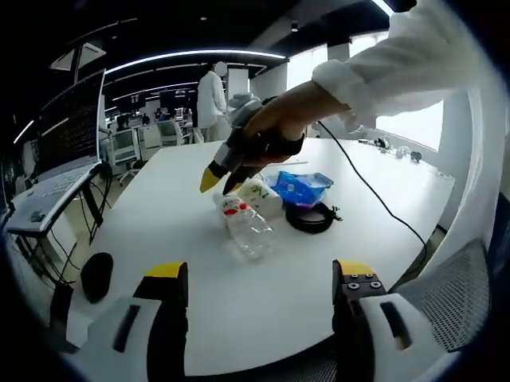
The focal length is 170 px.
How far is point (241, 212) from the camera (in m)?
0.277
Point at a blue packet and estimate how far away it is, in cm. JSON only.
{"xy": [304, 190], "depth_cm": 38.4}
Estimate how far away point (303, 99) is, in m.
0.198
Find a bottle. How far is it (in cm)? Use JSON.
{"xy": [250, 231], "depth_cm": 26.1}
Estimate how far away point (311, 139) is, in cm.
128.2
